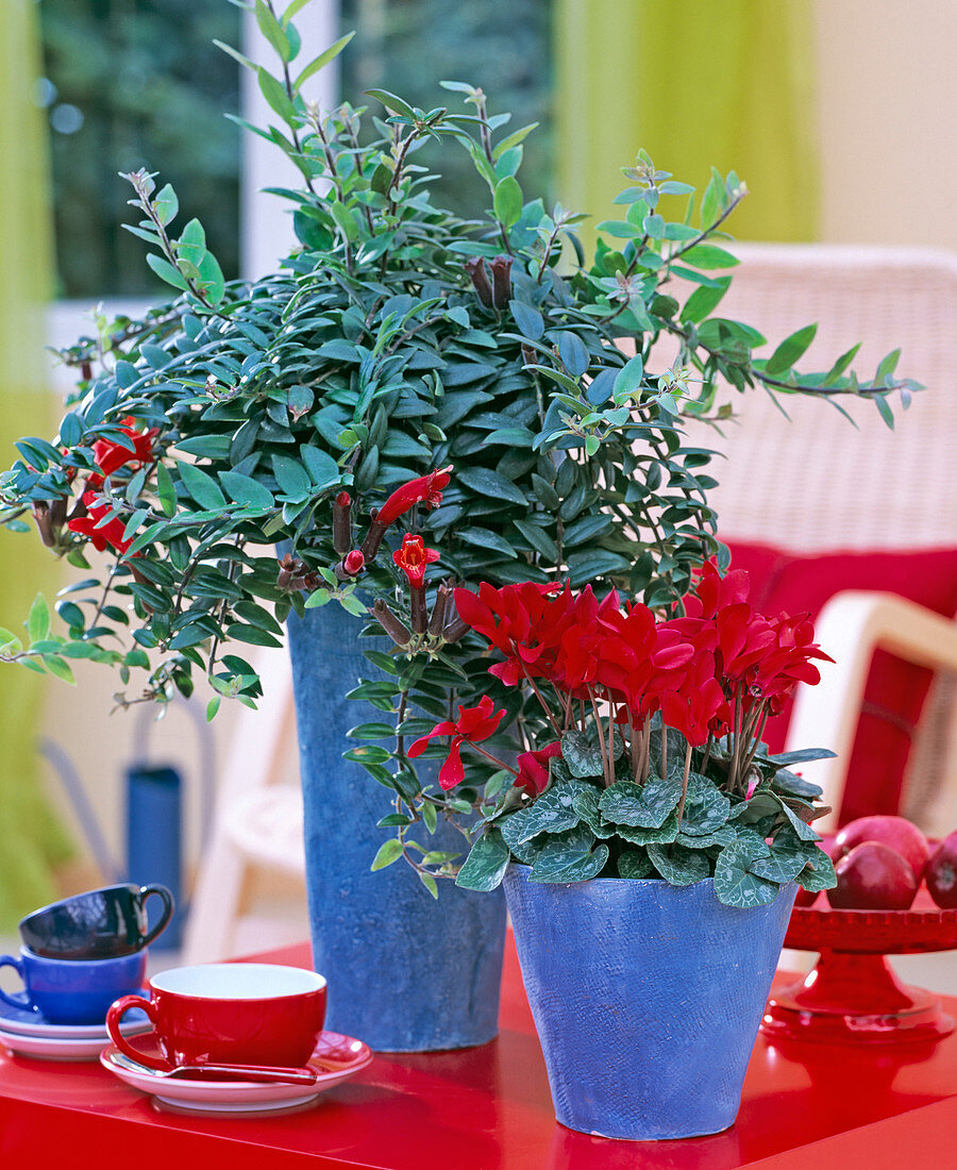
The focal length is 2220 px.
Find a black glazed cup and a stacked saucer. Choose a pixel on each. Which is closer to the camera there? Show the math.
Black glazed cup: at (96, 923), depth ≈ 140.2 cm
Stacked saucer: at (235, 1088), depth ≈ 122.3 cm
Compare the depths: 122.3 < 140.2
Closer: stacked saucer
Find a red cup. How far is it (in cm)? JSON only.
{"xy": [229, 1015], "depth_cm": 122.3}
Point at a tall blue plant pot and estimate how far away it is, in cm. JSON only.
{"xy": [384, 911], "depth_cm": 139.0}
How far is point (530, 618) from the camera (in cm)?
120.3
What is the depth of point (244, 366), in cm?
128.7
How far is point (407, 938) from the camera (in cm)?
139.1
